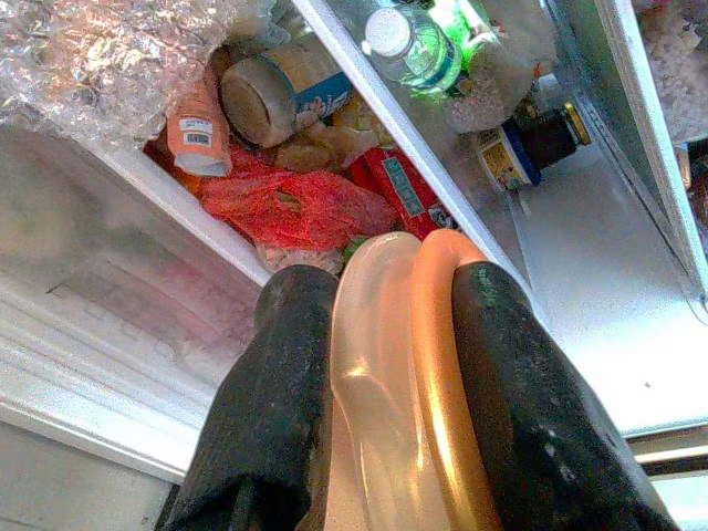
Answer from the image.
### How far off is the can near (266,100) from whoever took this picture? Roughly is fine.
15 inches

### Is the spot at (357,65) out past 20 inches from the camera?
no

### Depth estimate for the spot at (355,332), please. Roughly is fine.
3 inches

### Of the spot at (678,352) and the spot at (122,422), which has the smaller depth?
the spot at (678,352)

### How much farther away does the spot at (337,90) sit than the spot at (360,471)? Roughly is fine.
14 inches

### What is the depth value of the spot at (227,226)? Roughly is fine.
16 inches

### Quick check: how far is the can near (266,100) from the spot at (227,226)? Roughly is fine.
5 inches

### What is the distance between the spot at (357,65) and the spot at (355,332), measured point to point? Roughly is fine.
9 inches

